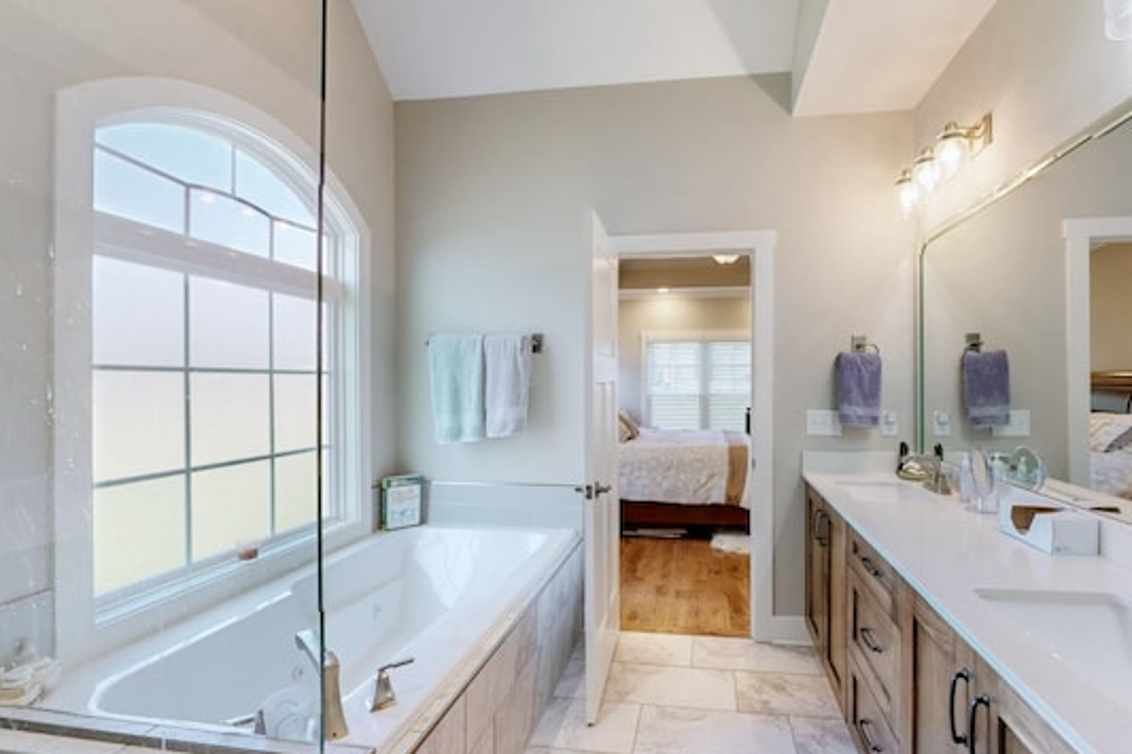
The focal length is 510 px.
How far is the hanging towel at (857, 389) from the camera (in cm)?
246.3
